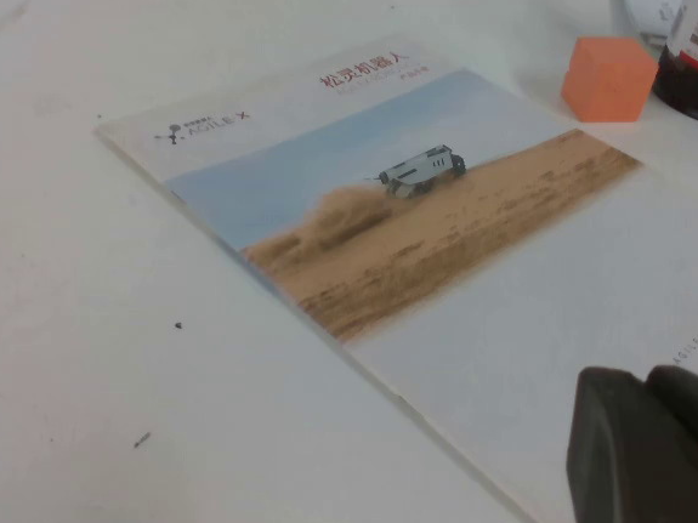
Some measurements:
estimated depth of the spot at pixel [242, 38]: 50 centimeters
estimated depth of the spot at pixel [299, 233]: 34 centimeters
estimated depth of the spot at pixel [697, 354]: 30 centimeters
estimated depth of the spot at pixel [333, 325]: 30 centimeters
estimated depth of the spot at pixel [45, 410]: 26 centimeters
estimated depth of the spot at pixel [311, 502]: 24 centimeters
